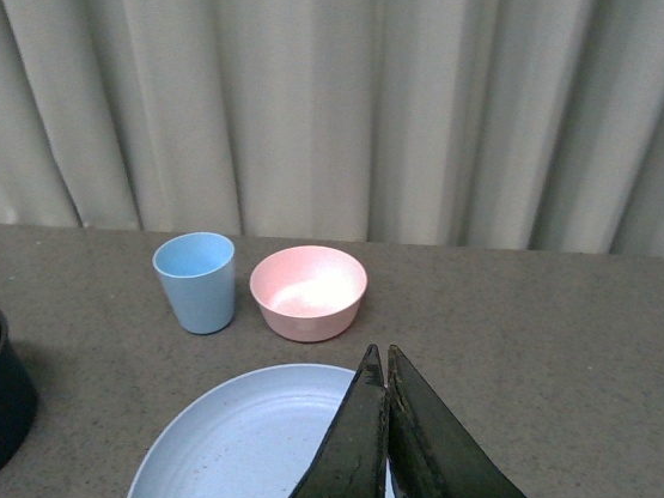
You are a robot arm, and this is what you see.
Depth ordering question: the point at (598,283) in front of the point at (42,437) relative to the camera? Answer in JSON. Answer: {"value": false}
Estimate the distance between the camera and the point at (178,372). (in cm) Answer in JSON. Answer: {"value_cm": 45.1}
I'd like to know the distance between the point at (178,372) and the point at (335,116). (in cm) Answer in JSON. Answer: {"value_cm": 32.8}
What depth does the camera see the point at (519,344) at? (in cm) Answer in JSON. Answer: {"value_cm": 48.1}
Distance from camera to the point at (335,116): does it exceed 40 cm? Answer in JSON. Answer: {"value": true}
From where this photo was taken, how far away is the point at (359,322)? (in cm) Answer in JSON. Answer: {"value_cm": 51.0}
